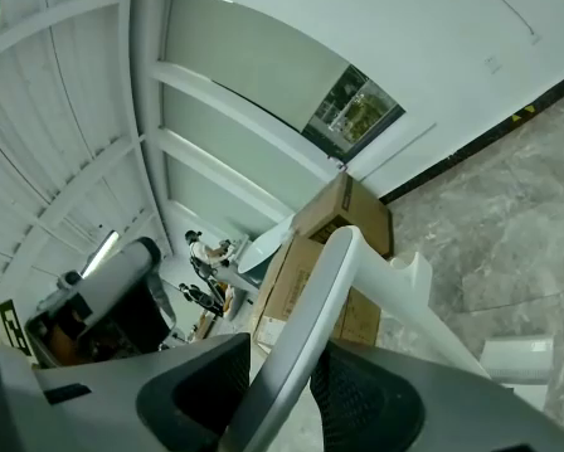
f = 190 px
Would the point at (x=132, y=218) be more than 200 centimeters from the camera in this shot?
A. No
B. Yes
B. Yes

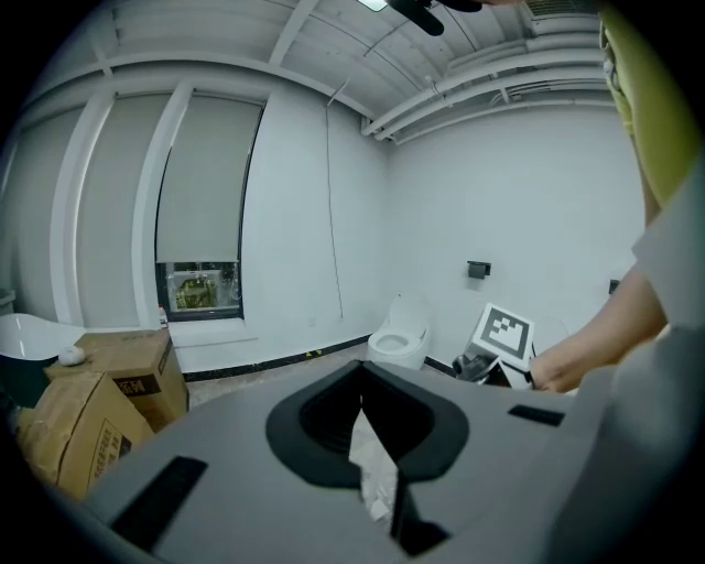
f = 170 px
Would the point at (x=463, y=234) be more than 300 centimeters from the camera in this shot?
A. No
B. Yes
A. No

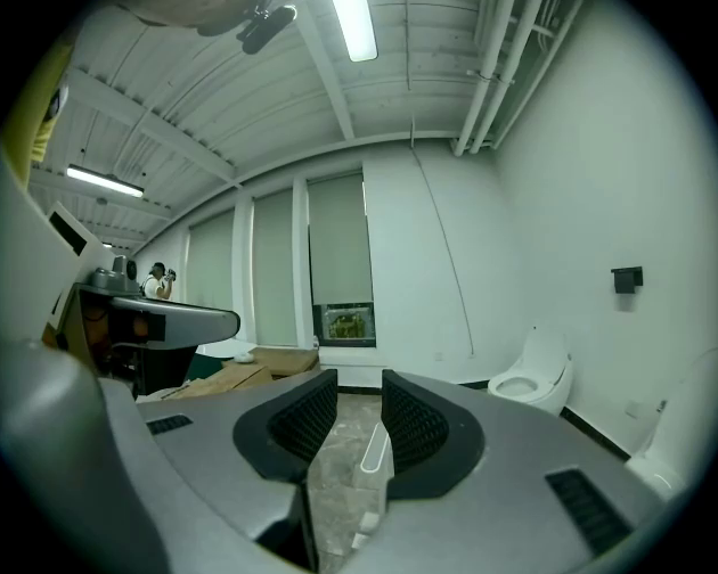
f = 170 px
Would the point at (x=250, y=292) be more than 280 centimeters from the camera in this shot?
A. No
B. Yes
A. No

